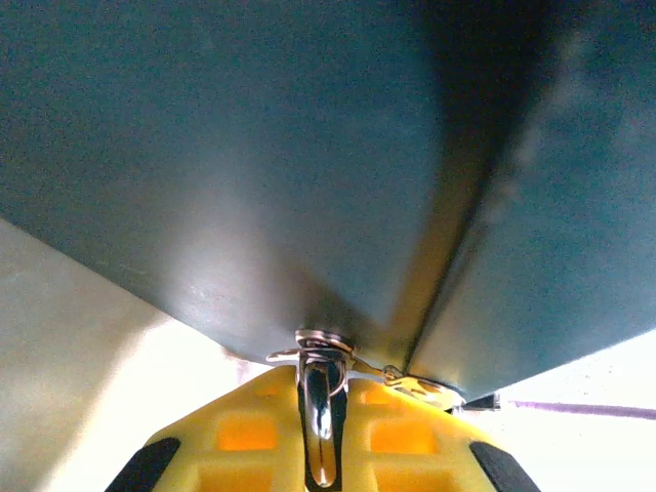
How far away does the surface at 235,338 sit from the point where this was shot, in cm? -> The camera is 10.8 cm from the surface at 235,338.
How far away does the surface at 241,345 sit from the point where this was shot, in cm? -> The camera is 11.4 cm from the surface at 241,345.
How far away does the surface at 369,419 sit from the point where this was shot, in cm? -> The camera is 7.0 cm from the surface at 369,419.
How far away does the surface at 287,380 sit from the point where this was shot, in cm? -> The camera is 8.6 cm from the surface at 287,380.
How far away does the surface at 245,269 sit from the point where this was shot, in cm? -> The camera is 6.3 cm from the surface at 245,269.
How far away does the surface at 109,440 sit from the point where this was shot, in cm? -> The camera is 9.0 cm from the surface at 109,440.
